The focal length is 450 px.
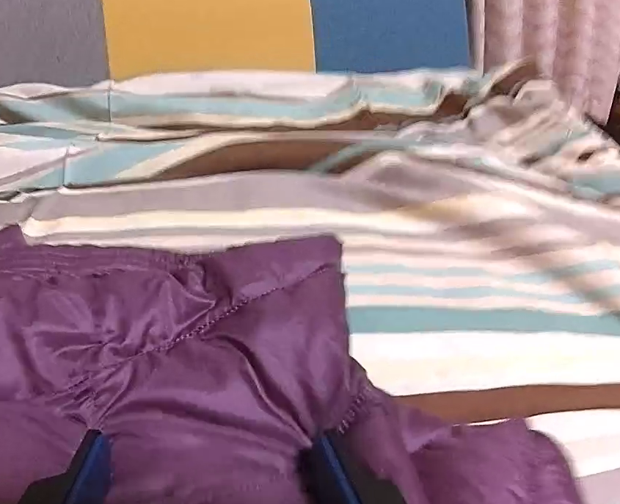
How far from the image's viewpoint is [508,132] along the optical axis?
72.3 centimetres

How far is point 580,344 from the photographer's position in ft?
0.680

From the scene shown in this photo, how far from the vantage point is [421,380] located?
0.178 m

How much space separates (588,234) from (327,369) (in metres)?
0.280

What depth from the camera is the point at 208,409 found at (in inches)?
4.24

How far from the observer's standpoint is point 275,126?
736mm

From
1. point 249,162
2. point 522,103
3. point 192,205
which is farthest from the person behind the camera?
point 522,103

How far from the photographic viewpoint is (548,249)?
251 millimetres

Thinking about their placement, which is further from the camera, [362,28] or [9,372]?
[362,28]

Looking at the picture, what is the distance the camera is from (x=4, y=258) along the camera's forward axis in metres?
0.154

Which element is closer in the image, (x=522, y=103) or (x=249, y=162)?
(x=249, y=162)

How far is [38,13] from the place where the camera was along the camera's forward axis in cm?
63.4

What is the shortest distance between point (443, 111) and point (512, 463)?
0.783 m

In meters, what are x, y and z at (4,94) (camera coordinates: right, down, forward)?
(-0.496, -0.299, 0.616)

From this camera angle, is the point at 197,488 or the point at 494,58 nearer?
the point at 197,488

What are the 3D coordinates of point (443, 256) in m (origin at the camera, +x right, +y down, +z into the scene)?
(0.078, 0.000, 0.257)

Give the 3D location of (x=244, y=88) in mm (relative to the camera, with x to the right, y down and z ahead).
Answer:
(-101, -288, 752)

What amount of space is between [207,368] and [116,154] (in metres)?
0.316

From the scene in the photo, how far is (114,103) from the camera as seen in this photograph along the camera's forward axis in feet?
2.179

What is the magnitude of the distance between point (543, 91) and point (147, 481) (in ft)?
2.819

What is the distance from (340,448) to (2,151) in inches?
18.33

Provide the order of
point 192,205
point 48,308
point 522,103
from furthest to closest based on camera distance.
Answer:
point 522,103 > point 192,205 > point 48,308

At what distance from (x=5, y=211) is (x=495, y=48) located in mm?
1089
